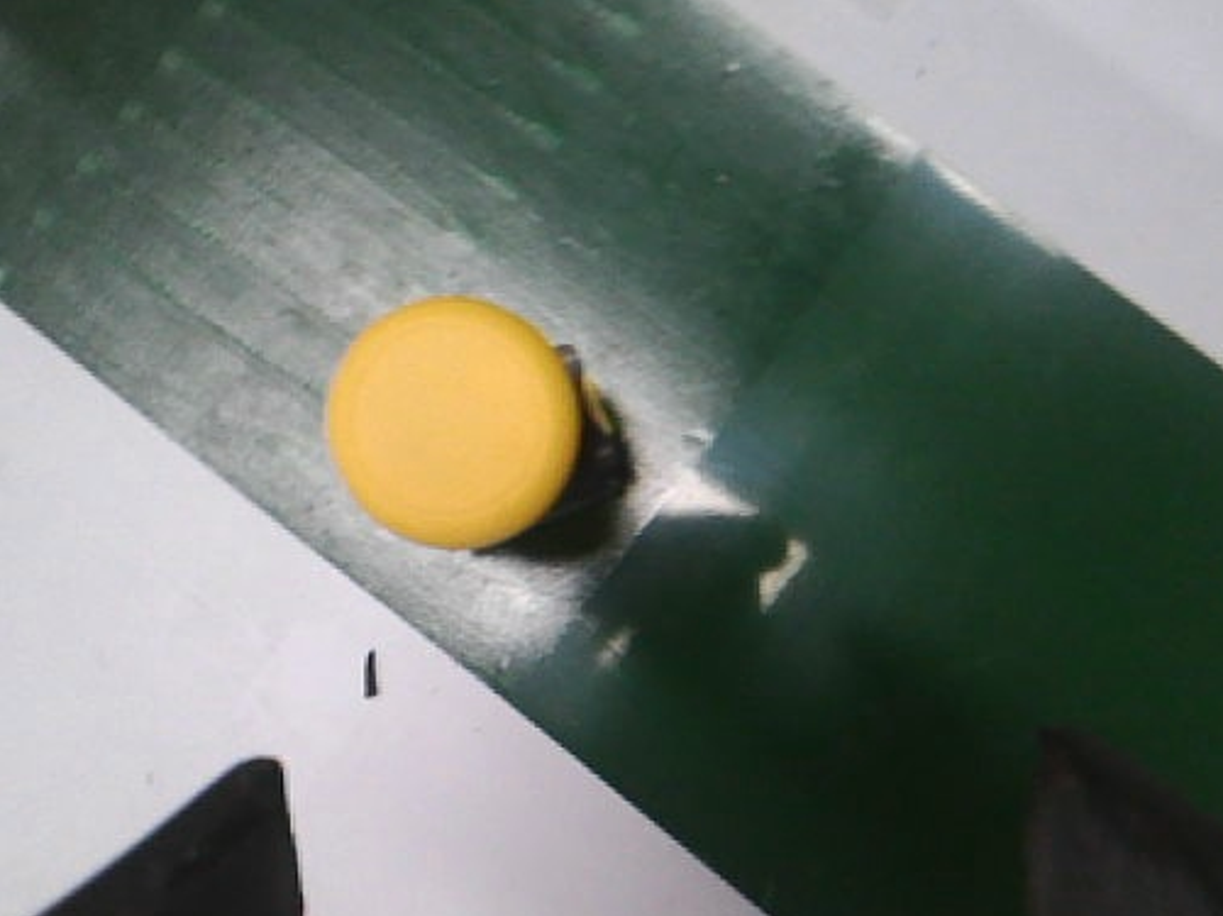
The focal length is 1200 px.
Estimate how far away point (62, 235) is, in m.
0.254
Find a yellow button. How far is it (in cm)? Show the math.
Location: (452, 406)
Endpoints: (340, 365), (567, 478)
Apparent size = √((567 - 340)² + (478 - 365)²) = 254 px
True size ≈ 3.4 cm
Depth = focal length × true size / apparent size = 1200 × 3.4 / 254 = 16.1 cm
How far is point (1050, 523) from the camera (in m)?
0.242
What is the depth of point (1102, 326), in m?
0.243
